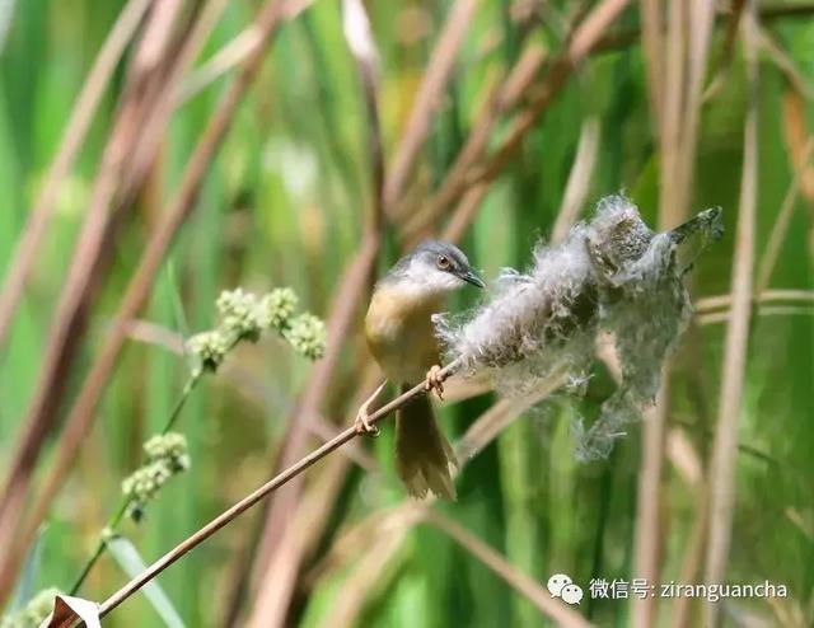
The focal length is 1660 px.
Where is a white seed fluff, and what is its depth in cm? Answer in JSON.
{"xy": [584, 308], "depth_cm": 66.8}
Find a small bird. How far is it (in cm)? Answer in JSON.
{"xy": [415, 357], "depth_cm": 88.4}
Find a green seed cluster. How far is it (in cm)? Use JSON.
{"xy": [253, 326], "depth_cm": 77.2}
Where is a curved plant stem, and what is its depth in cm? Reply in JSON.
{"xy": [260, 497], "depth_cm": 66.3}
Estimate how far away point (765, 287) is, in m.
0.960
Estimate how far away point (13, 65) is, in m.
1.156
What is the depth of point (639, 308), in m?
0.673
